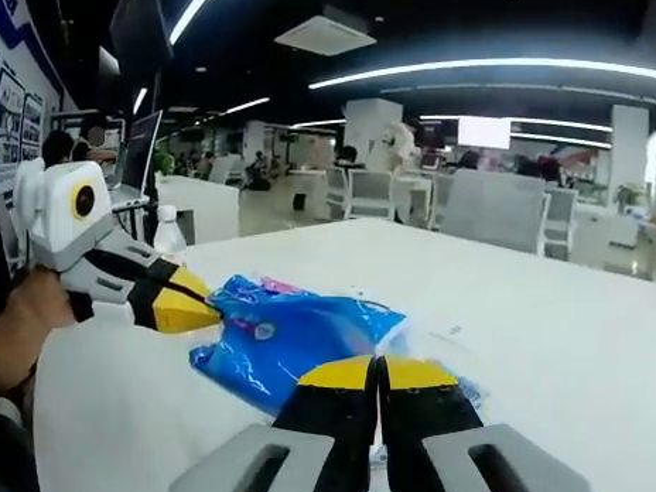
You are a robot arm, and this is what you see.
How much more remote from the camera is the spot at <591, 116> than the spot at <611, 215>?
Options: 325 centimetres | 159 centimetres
159 centimetres

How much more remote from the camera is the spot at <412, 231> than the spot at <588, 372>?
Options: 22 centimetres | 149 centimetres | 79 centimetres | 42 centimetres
79 centimetres

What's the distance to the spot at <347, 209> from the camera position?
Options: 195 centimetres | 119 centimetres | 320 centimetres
320 centimetres

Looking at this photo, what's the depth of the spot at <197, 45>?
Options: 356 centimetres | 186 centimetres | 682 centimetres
356 centimetres

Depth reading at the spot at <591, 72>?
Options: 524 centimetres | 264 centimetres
264 centimetres

